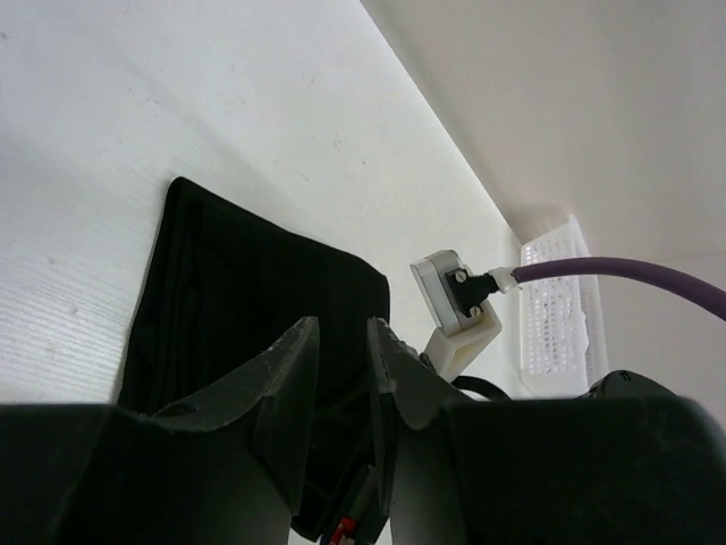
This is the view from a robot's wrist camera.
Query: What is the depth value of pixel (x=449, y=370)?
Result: 0.225 m
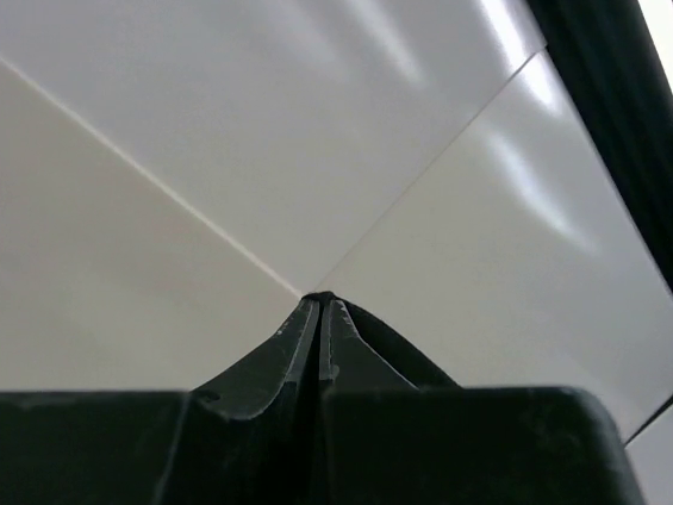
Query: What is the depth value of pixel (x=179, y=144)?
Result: 0.659 m
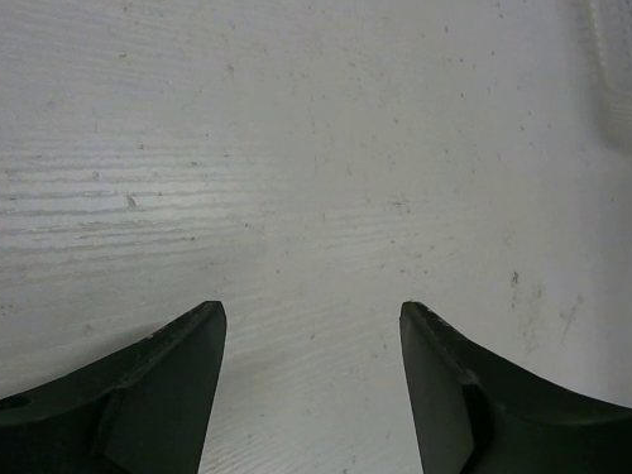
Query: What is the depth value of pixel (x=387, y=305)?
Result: 0.234 m
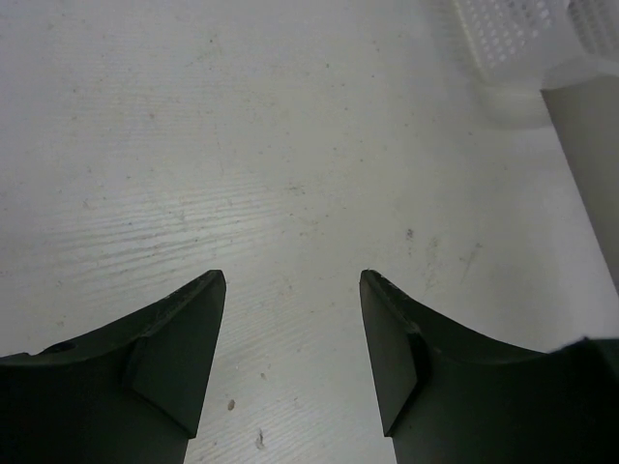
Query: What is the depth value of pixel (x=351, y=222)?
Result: 0.293 m
